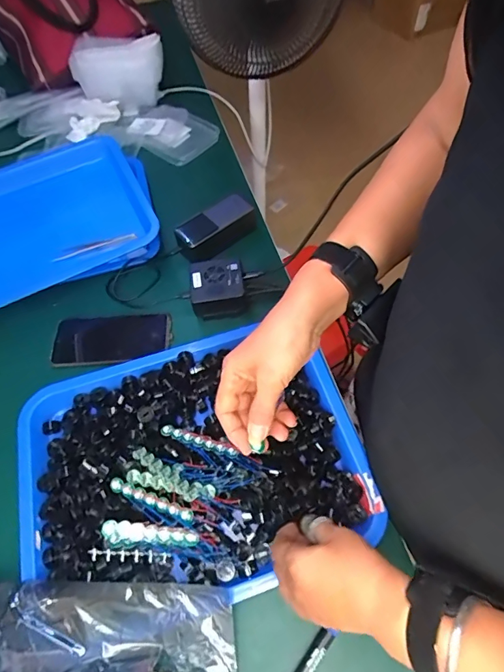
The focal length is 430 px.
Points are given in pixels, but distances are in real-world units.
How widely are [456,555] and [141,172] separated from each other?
2.367 ft

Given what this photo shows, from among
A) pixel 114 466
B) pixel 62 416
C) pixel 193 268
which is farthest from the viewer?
pixel 193 268

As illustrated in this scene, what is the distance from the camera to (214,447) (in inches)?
19.73

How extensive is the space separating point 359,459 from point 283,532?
123 mm

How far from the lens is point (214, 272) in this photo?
0.625 m

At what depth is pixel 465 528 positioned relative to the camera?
0.309 metres

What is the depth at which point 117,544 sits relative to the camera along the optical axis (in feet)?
1.468

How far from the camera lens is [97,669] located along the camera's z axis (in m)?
0.418

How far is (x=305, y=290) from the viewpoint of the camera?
374mm

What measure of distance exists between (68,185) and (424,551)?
0.708 meters

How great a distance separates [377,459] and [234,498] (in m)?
0.158

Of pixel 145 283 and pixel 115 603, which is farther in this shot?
pixel 145 283

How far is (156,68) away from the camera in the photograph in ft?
2.692

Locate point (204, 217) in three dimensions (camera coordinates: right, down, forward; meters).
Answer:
(-0.075, -0.189, 0.685)

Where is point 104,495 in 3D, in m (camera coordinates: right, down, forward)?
(-0.161, 0.175, 0.486)

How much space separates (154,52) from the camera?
789 millimetres

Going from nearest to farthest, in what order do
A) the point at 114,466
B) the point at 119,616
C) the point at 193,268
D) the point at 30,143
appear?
1. the point at 119,616
2. the point at 114,466
3. the point at 193,268
4. the point at 30,143

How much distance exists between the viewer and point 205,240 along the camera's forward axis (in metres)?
0.662

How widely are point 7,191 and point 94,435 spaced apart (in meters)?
0.417

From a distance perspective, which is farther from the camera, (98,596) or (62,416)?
(62,416)

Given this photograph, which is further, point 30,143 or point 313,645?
point 30,143

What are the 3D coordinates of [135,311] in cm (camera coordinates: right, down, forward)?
(-17.5, -3.7, 65.5)

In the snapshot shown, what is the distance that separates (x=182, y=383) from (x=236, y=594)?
9.42 inches
